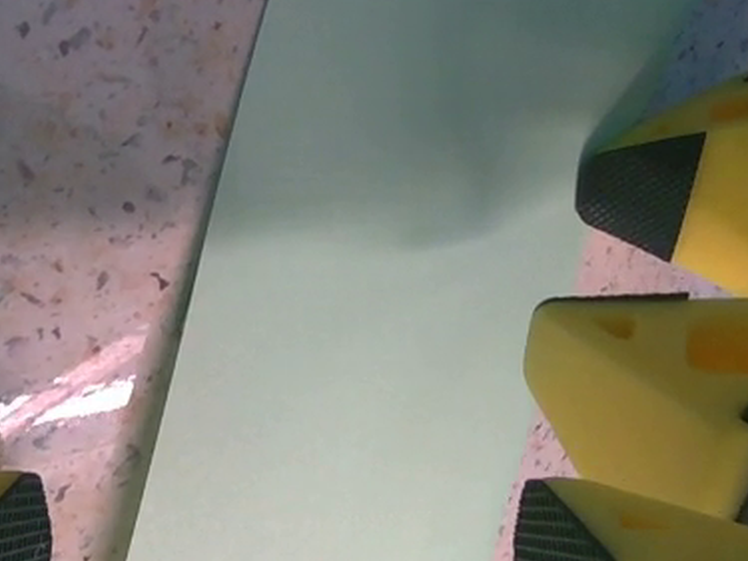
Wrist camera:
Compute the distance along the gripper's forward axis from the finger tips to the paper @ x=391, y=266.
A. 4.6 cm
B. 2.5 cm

A

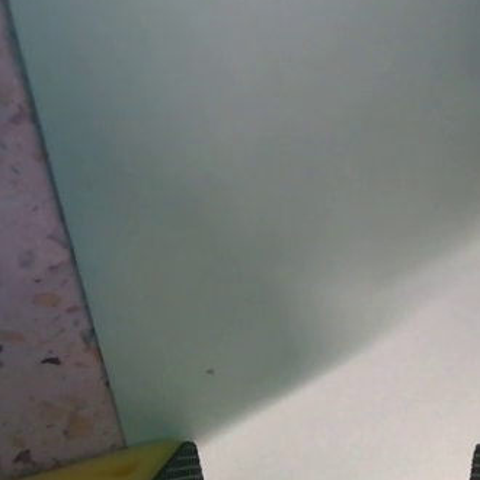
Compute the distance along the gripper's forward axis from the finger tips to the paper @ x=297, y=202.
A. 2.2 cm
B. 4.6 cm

A

